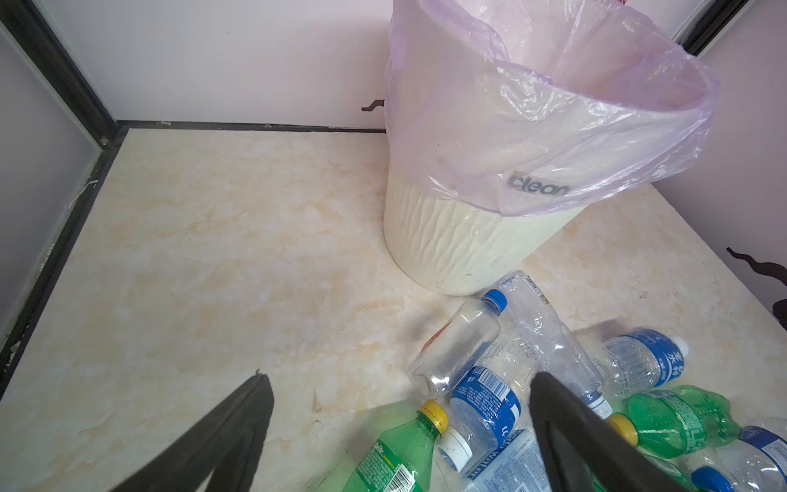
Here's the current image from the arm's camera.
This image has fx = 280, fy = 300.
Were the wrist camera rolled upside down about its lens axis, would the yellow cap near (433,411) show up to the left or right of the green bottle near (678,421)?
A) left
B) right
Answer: B
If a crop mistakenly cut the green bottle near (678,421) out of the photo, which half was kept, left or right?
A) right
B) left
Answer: B
